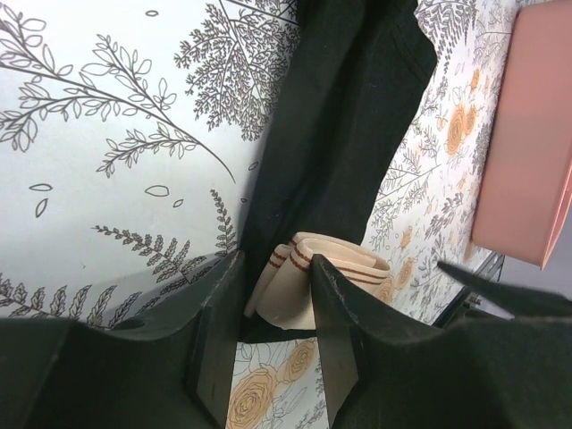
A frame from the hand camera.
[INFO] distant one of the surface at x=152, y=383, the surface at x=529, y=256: the surface at x=529, y=256
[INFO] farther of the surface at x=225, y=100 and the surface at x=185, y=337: the surface at x=225, y=100
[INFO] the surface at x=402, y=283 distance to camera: 316mm
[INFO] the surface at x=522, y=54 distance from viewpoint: 383mm
